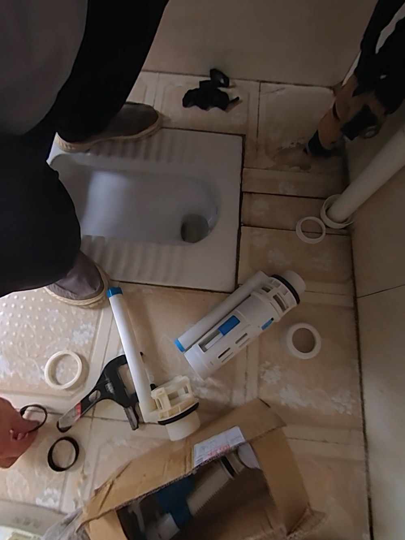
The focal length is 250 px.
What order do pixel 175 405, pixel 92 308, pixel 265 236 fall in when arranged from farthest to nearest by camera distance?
pixel 265 236 → pixel 92 308 → pixel 175 405

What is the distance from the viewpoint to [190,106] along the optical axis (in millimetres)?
711

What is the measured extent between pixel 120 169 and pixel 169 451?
0.696m

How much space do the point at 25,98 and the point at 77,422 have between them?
0.531m

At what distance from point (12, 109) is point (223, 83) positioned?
657 mm

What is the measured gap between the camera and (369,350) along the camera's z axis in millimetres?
524

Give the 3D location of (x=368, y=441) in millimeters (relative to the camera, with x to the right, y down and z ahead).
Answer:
(326, 338, 495)

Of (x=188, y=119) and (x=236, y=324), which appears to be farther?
(x=188, y=119)

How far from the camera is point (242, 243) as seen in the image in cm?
61.5

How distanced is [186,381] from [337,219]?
50.8cm

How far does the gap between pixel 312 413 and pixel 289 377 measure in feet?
0.263

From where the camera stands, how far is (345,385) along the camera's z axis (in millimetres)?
519

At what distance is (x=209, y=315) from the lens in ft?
1.822

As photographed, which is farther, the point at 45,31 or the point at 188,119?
the point at 188,119

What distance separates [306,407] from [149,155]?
71.0 cm

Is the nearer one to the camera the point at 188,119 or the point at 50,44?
the point at 50,44

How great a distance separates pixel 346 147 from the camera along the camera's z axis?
673 mm

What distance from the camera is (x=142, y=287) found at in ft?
1.895

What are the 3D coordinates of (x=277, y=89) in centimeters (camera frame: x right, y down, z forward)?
(21.5, -51.8, 72.6)

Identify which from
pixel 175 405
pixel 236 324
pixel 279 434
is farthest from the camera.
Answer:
pixel 236 324

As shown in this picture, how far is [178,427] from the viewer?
17.90 inches

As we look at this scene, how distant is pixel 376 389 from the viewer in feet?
1.601

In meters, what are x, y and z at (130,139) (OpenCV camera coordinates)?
(-0.193, -0.349, 0.677)
